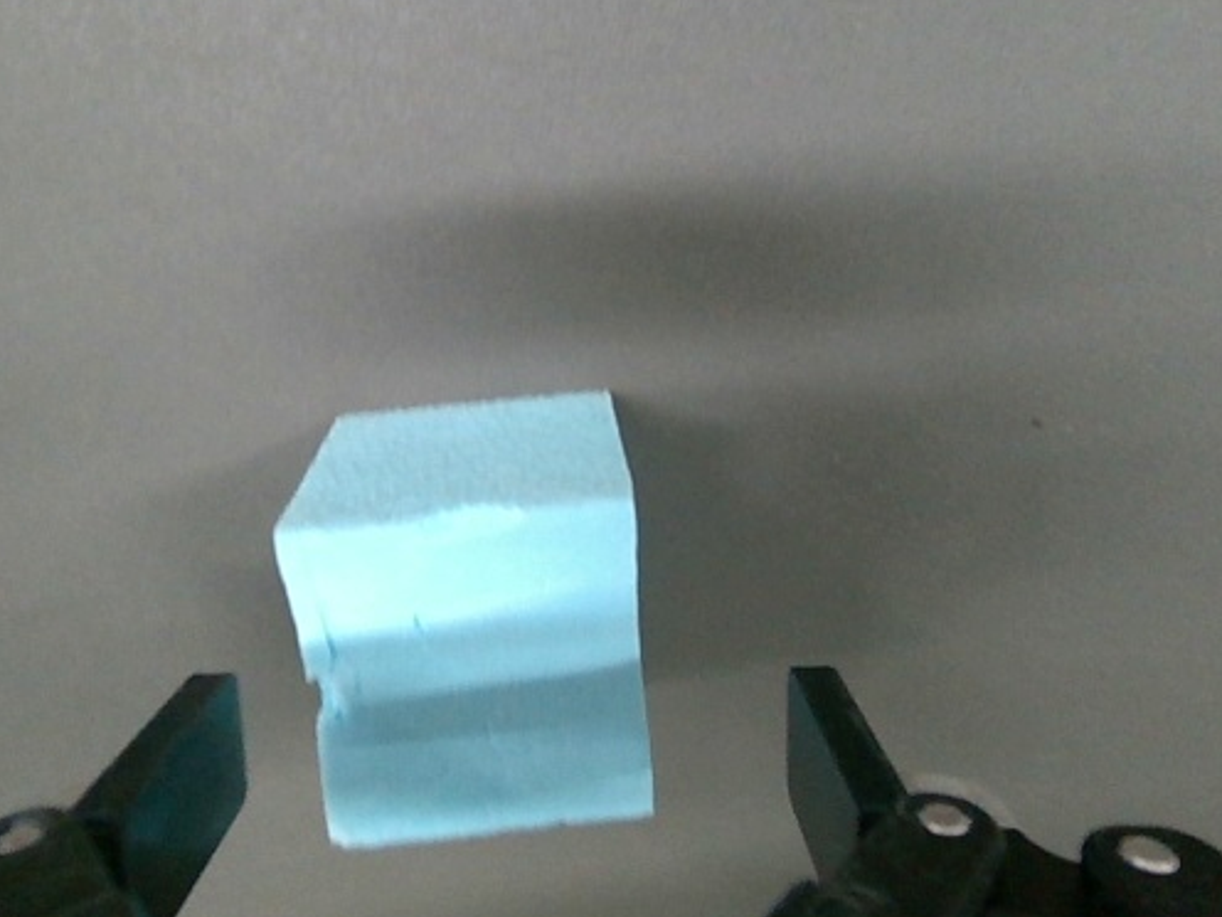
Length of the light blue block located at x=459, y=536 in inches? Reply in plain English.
Physically, the light blue block located at x=459, y=536 is about 3.2 in in length.
